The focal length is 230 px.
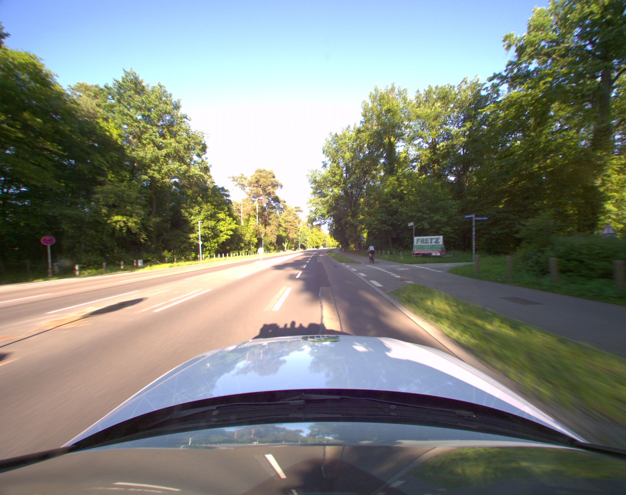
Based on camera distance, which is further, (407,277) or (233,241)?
(233,241)

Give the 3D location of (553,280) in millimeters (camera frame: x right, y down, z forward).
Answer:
(7276, 1047, 7210)

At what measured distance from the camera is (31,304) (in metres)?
6.97

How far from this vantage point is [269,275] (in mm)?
12898

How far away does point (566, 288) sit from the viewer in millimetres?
6744

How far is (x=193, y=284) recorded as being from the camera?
403 inches

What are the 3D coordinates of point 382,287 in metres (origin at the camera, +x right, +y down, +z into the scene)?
(2.39, 1.51, 8.61)

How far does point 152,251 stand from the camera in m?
29.7

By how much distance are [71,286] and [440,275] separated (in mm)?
17047

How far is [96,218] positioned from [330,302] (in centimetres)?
2330

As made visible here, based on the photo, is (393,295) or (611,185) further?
(611,185)

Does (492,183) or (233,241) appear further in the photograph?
(233,241)

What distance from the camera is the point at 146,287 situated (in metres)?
9.79

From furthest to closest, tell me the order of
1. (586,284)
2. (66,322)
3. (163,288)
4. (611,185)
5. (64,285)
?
(611,185)
(64,285)
(163,288)
(586,284)
(66,322)

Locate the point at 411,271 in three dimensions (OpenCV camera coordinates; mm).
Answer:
(5476, 1431, 13689)

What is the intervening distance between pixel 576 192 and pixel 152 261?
38.6 metres

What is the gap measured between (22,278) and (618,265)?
3089 cm

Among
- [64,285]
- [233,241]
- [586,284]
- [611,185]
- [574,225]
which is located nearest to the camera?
[586,284]

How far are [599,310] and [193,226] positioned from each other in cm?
3726

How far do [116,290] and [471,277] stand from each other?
14.7 meters

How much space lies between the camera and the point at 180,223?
131ft

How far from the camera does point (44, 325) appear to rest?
15.9 ft

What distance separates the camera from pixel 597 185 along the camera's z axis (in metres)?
20.3
